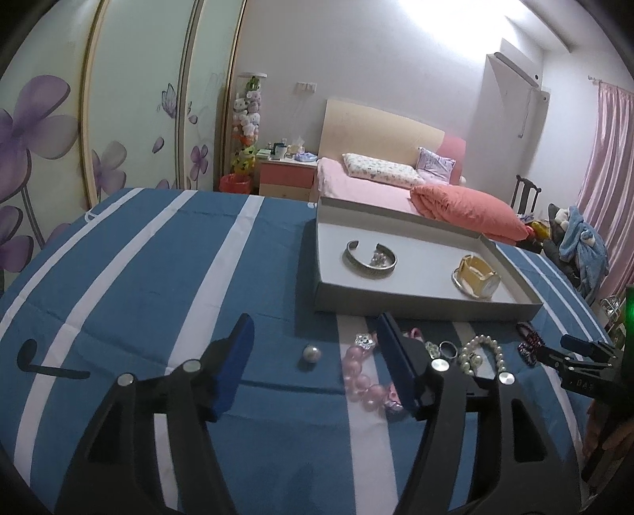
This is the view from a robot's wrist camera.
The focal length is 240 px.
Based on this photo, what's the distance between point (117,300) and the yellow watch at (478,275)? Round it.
41 cm
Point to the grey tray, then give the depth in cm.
(420,307), 21 cm
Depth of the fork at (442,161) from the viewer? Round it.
I can't see the fork here.
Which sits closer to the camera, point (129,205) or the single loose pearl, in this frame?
the single loose pearl
